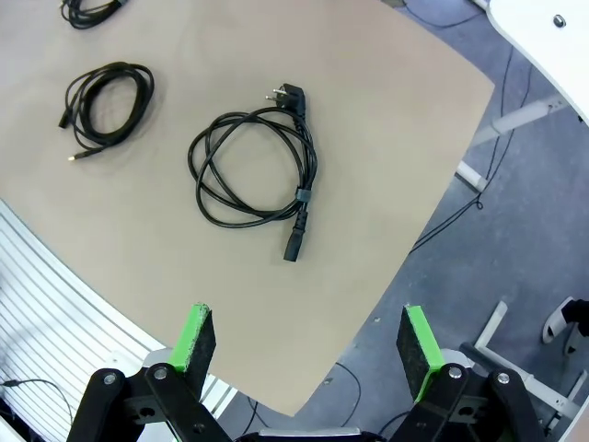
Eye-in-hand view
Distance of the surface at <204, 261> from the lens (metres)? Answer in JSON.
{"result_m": 0.417}

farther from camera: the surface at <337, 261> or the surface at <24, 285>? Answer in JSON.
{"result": "surface at <24, 285>"}

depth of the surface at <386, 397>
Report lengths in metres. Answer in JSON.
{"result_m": 1.339}

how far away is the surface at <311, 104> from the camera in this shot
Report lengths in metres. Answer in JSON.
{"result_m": 0.423}

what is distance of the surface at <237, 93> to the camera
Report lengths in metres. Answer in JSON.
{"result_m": 0.419}

